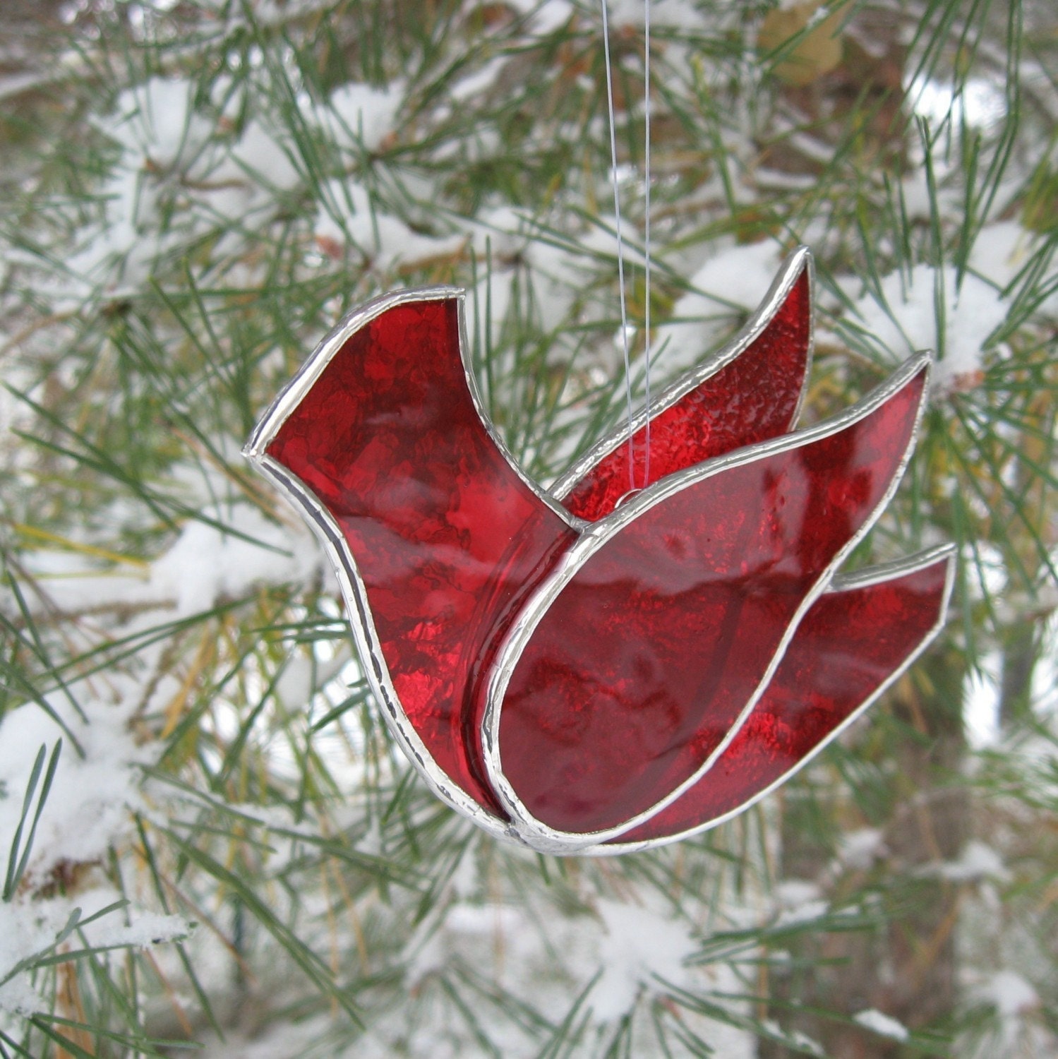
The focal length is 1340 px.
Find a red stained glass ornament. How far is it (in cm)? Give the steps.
Position in the image: (607, 582)
Opposite edges: (247, 450), (930, 635)
Apparent size = sqrt((930 - 247)^2 + (635 - 450)^2) = 708 px
Real size ≈ 11.5 cm
Depth = focal length * real size / apparent size = 1340 * 11.5 / 708 = 21.8 cm
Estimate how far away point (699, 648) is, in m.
0.226
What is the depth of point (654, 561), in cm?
21.7
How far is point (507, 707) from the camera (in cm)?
21.1
